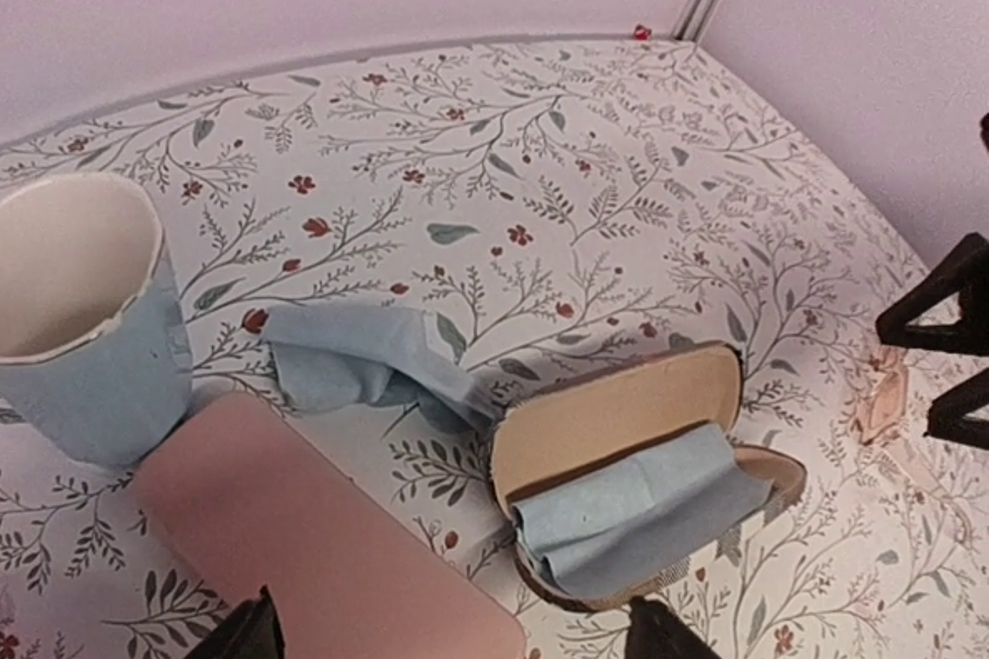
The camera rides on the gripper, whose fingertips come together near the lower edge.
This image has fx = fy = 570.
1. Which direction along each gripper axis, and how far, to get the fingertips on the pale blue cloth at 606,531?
right: 2.7 inches; down: 3.7 inches; forward: 4.7 inches
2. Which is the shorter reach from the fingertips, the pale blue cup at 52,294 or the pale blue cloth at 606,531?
pale blue cloth
